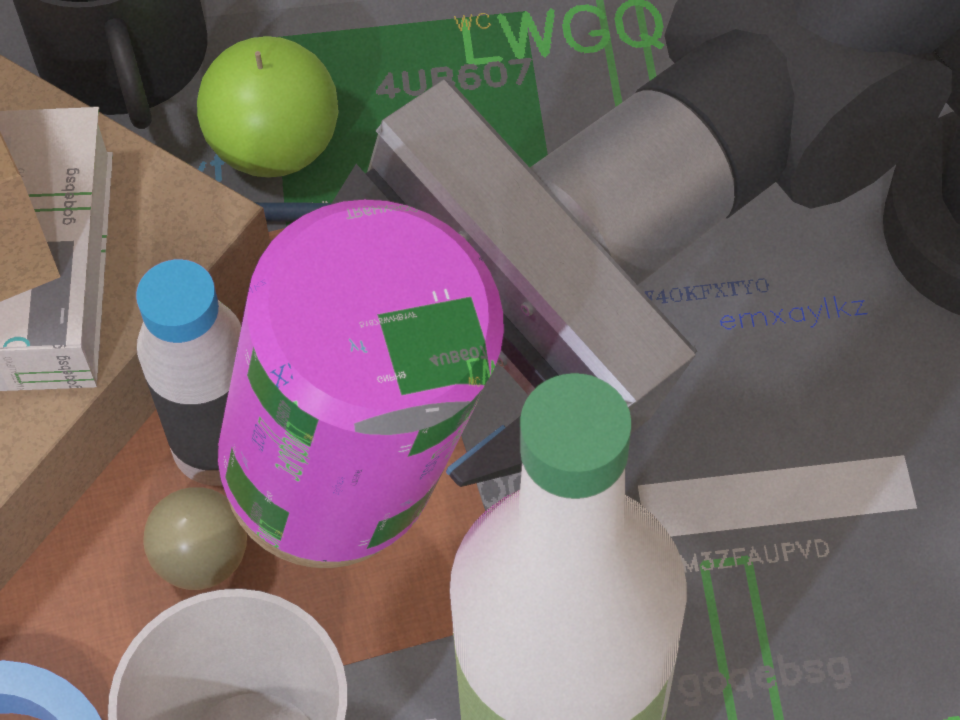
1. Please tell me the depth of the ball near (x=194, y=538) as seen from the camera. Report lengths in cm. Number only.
80.6
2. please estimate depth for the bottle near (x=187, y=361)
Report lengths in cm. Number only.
77.6
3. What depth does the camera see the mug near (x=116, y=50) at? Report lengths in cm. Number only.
89.3
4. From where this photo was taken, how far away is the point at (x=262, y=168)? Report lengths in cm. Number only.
91.2
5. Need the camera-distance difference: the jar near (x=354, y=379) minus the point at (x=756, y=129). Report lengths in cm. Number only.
-12.6
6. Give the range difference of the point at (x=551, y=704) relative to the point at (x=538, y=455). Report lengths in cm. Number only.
9.1
